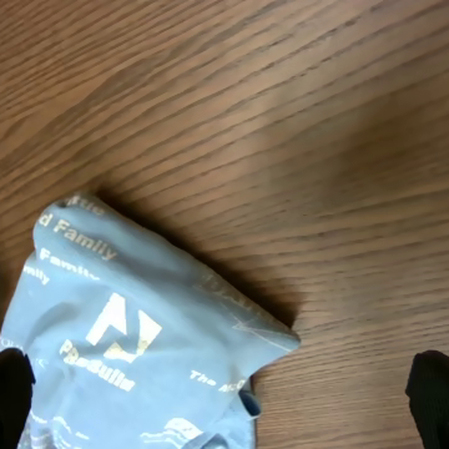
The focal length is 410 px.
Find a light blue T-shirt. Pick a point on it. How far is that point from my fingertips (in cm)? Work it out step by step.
Where the fingertips would meet: at (218, 371), depth: about 9.5 cm
Light blue T-shirt: at (146, 342), depth: about 24.9 cm
Forward = object depth - fingertip depth = 24.9 - 9.5 = 15.4 cm
Right of the fingertips: about -4.5 cm
Down from the fingertips: about 3.9 cm
Total distance = sqrt(forward^2 + right^2 + down^2) = sqrt(15.4^2 + (-4.5)^2 + 3.9^2) = 16.5 cm
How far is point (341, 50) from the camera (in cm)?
20.7
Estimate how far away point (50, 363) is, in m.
0.27
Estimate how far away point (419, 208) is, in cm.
22.4
